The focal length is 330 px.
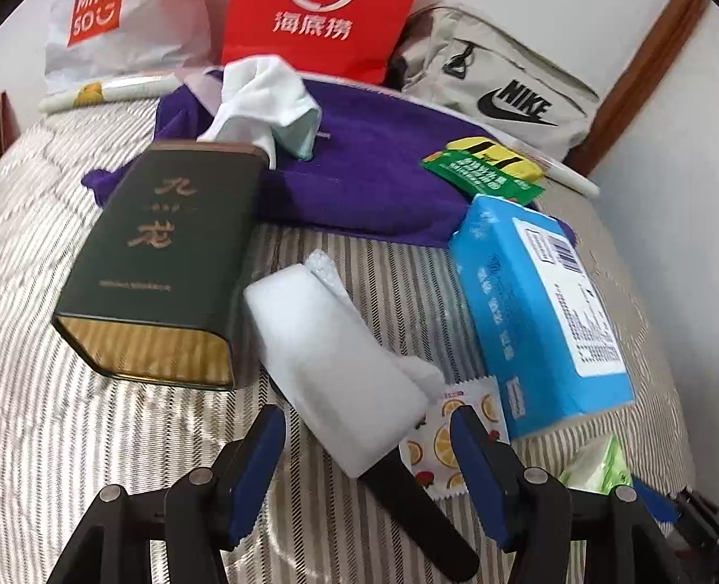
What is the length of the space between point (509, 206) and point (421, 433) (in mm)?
163

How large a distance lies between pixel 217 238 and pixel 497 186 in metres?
0.24

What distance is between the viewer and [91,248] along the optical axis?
10.2 cm

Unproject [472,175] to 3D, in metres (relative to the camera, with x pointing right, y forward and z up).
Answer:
(0.103, 0.279, 0.110)

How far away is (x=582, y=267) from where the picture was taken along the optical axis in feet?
0.67

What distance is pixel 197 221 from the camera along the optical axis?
12.3 cm

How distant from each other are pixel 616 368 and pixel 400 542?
6.40 inches

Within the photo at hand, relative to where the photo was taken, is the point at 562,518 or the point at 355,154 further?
the point at 355,154

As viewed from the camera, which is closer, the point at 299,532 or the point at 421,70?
the point at 299,532

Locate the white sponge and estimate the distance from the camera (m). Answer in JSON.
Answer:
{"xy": [336, 367], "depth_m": 0.123}

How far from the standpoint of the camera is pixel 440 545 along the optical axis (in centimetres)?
12.5

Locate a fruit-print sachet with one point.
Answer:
(444, 445)

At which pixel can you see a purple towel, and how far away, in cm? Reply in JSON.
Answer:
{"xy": [362, 169], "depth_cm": 28.0}

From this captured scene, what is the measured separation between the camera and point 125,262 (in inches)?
4.04

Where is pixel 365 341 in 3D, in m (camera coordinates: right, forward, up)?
(0.003, 0.128, -0.019)

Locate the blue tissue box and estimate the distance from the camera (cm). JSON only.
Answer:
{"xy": [539, 314], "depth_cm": 15.8}

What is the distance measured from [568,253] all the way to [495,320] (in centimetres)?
8.4

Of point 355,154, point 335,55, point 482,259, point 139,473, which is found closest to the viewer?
point 139,473

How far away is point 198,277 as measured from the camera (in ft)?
0.36

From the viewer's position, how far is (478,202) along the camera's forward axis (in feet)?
0.69

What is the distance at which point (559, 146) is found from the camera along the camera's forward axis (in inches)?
16.91

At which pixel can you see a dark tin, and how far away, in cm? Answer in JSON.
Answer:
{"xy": [159, 260], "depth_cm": 10.7}
